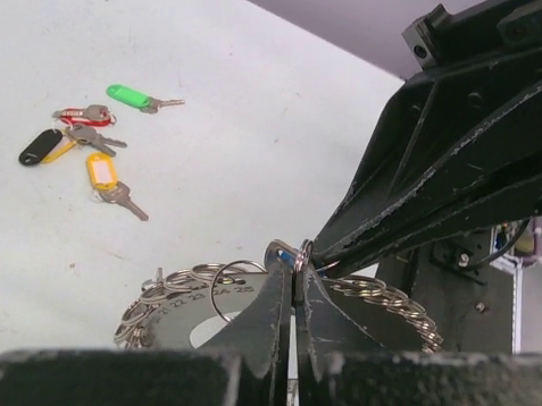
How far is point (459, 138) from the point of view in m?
0.144

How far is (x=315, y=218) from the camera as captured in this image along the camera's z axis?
47.9cm

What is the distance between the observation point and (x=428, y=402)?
0.031 metres

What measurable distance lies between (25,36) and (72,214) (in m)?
0.261

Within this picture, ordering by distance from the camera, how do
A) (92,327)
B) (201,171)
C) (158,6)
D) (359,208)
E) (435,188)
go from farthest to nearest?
1. (158,6)
2. (201,171)
3. (92,327)
4. (359,208)
5. (435,188)

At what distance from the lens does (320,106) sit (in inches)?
23.92

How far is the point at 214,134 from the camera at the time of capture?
51.6cm

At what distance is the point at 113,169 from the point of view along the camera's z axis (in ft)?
1.454

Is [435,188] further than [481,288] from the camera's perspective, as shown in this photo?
No

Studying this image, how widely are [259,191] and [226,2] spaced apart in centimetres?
37.8

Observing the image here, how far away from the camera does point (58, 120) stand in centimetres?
46.7

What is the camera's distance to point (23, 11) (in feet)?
1.827

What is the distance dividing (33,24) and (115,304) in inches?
14.97

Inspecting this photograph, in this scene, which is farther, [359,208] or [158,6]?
[158,6]

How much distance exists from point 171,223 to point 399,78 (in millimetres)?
526

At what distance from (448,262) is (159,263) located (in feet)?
1.006

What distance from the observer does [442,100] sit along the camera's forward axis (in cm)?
15.2

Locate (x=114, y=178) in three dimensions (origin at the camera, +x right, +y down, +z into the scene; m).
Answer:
(-0.150, -0.023, 0.436)

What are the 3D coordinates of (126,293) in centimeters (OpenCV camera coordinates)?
(-11.9, 7.5, 37.2)

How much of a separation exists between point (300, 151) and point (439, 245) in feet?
0.643

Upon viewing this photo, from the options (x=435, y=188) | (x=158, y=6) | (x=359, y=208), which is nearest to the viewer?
(x=435, y=188)

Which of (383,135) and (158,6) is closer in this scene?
(383,135)

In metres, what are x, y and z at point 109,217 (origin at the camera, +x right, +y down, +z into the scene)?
(-0.147, 0.013, 0.413)
